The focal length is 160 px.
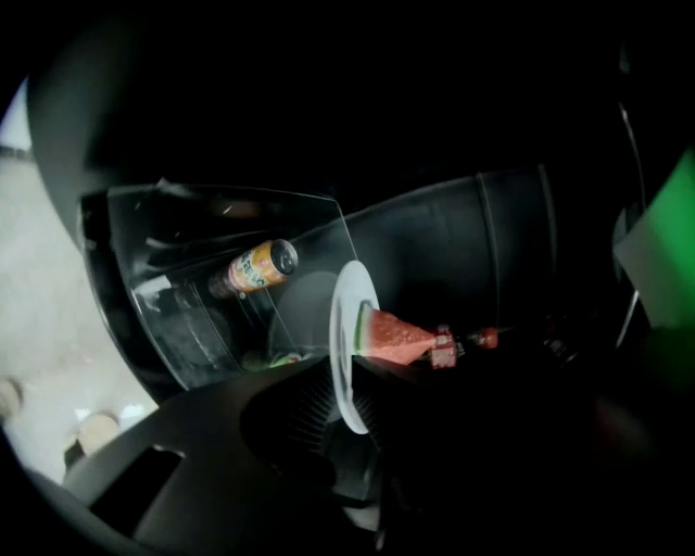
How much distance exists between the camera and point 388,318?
15.4 centimetres

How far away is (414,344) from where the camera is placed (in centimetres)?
13.7

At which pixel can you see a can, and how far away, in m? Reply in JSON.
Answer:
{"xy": [256, 267], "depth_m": 0.211}

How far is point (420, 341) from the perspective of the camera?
13.3 cm

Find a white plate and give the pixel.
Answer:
[351, 310]

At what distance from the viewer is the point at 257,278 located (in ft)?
0.714

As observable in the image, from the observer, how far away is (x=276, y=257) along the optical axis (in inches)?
8.35

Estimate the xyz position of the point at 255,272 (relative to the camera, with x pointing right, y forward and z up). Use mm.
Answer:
(-130, 213, 8)

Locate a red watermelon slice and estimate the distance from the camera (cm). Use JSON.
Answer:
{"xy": [393, 336], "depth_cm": 14.5}

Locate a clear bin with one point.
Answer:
(194, 316)

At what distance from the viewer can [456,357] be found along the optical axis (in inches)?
7.01

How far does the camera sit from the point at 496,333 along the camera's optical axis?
16.8 centimetres

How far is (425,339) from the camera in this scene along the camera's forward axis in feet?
0.436
